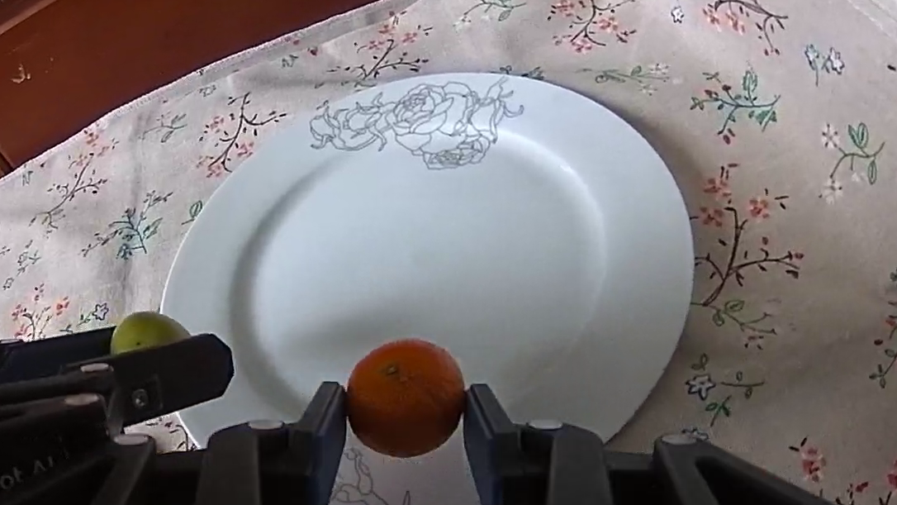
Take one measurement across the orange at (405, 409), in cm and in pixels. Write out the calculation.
Actual size ≈ 2.7 cm
Edge pixels: (405, 340), (405, 458)
Size in pixels = 458 - 340 = 118 px
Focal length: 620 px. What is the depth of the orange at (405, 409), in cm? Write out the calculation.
Depth = focal length · actual size / size in pixels = 620 · 2.7 / 118 = 14.2 cm
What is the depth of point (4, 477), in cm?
8.3
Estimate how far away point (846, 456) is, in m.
0.140
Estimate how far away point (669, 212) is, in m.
0.201
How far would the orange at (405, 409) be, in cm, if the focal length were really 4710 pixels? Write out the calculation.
Depth = focal length · actual size / size in pixels = 4710 · 2.7 / 118 = 107.8 cm
